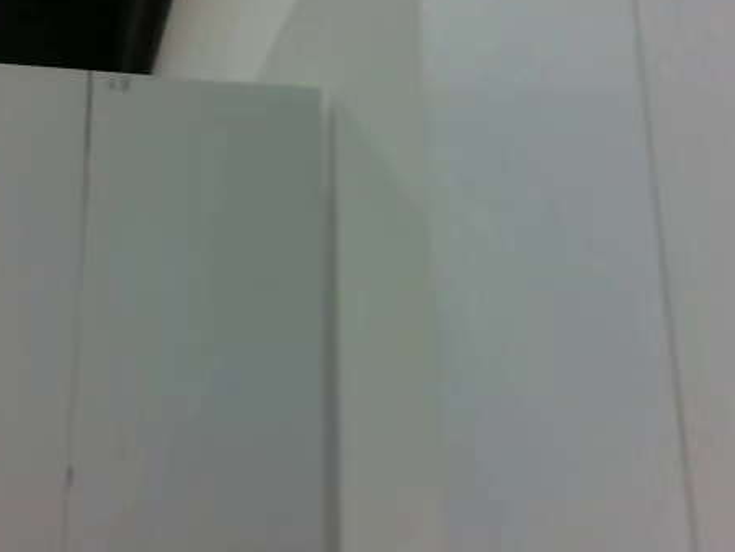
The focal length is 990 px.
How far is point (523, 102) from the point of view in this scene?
2.817ft

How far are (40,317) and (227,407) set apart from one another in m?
0.291

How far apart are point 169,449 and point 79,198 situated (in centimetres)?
39.2

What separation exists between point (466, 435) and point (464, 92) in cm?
33.3

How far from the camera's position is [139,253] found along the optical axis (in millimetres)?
1413

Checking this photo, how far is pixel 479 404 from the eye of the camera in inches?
35.08

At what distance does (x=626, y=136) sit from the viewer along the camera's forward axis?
0.710 metres

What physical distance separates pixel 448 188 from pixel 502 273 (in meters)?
0.153

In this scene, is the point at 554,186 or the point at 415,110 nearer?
the point at 554,186

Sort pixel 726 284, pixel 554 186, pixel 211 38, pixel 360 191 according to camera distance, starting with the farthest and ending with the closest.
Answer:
pixel 211 38, pixel 360 191, pixel 554 186, pixel 726 284

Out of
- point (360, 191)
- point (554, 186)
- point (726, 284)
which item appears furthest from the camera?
point (360, 191)

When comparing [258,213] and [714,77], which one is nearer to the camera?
[714,77]

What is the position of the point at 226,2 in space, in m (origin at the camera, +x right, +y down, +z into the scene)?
(-0.342, -0.662, 2.382)

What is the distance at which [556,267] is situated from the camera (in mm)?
783

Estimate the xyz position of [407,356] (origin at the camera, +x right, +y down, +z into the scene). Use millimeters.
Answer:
(43, 88, 1077)

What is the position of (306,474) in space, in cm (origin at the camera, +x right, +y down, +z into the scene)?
(-8.3, 26.9, 133.9)

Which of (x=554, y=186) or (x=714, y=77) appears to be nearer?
(x=714, y=77)

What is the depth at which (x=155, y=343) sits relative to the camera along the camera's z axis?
1375 mm

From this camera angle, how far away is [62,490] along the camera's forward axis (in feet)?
4.260

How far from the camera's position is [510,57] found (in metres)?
0.889

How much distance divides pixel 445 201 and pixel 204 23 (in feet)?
6.061

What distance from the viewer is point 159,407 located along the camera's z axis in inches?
53.07

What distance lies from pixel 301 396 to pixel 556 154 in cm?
67.6
